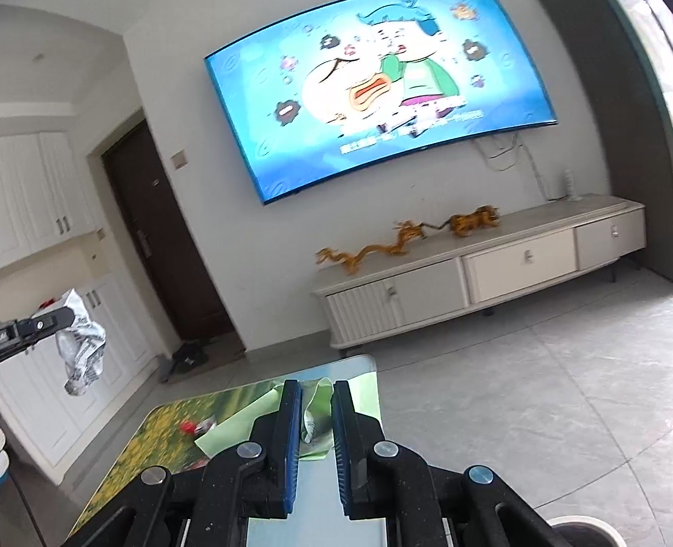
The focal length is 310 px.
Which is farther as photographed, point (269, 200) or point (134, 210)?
point (134, 210)

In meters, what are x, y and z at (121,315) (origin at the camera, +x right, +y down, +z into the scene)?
(-1.726, 0.293, 2.053)

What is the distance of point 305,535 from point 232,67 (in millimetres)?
1673

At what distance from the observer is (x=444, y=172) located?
1.363 meters

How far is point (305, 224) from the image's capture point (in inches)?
58.21

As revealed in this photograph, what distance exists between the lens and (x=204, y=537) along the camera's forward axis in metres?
0.042

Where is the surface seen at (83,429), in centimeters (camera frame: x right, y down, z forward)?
(-166.2, 97.5, 133.6)

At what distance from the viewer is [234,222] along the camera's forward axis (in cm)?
152.3

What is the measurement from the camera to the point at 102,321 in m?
1.847

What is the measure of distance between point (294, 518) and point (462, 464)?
2.061 feet

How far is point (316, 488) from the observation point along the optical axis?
31.6 centimetres

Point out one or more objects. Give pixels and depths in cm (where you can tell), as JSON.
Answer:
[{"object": "bin", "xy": [593, 541]}, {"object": "tabletop", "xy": [158, 424], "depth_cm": 56.3}]

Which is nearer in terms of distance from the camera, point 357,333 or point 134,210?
point 357,333

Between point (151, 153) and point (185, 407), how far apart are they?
7.303ft

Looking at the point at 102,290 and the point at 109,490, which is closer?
the point at 109,490

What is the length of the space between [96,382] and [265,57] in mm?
2268

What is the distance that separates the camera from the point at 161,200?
2150 mm

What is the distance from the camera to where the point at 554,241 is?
3.702 ft
